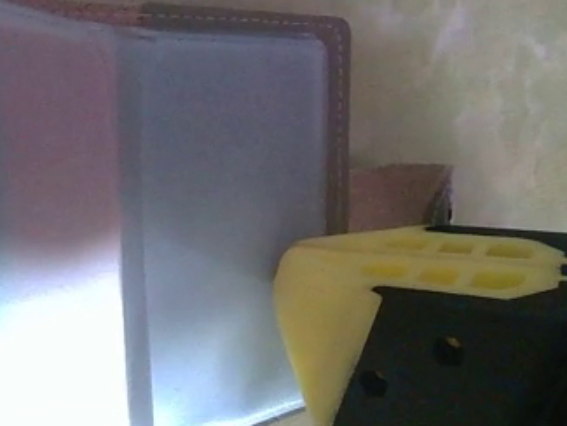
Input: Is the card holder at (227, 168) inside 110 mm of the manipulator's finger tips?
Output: yes
